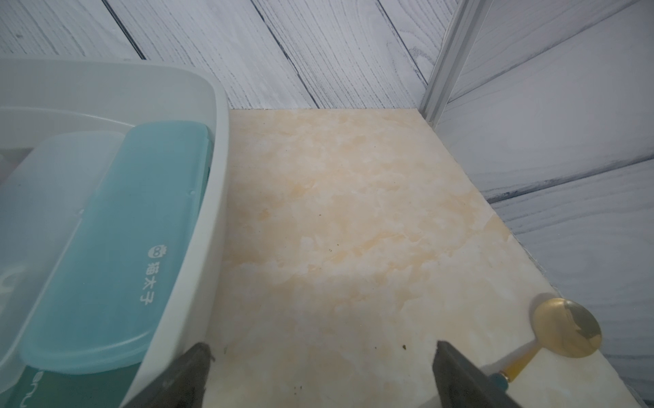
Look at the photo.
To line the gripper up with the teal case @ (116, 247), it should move 13.4 centimetres left and 0.4 centimetres up.
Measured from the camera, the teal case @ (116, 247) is 14.7 centimetres away.
